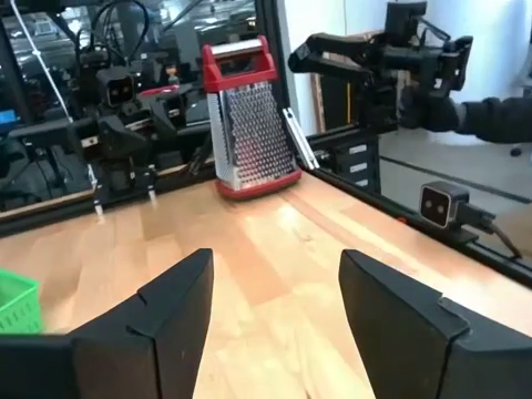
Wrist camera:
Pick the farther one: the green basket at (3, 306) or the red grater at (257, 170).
red grater

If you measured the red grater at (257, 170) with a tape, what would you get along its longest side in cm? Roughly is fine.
25

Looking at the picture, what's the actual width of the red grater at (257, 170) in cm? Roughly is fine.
12

